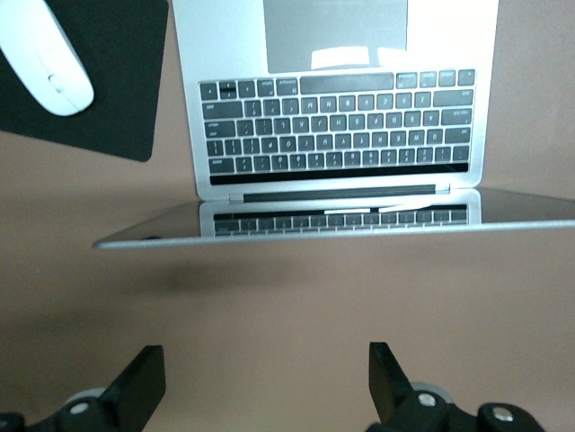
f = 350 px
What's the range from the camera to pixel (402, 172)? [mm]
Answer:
368
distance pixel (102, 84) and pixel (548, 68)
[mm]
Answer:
447
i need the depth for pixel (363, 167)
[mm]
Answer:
367
